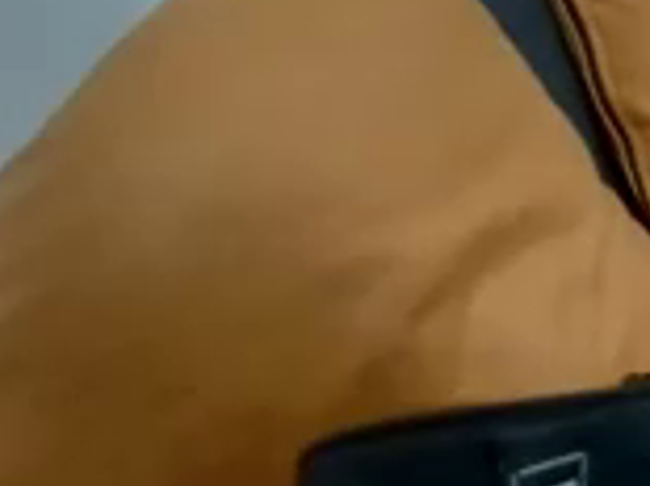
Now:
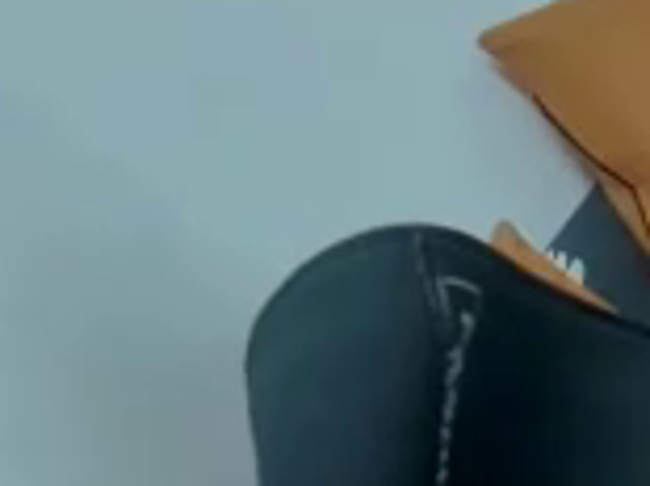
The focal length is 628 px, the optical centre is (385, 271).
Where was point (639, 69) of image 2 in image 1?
out of view
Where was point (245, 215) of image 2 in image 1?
out of view
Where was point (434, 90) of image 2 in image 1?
out of view
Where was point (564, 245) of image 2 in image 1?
out of view
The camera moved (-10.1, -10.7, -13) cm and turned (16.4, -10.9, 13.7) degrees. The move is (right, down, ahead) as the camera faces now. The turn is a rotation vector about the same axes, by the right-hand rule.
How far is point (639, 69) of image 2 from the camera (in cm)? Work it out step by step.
In image 1: out of view, so can't triangulate
Depth by eye ≈ 50.8 cm
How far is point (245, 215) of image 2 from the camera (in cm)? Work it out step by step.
In image 1: out of view, so can't triangulate
Depth by eye ≈ 58.5 cm
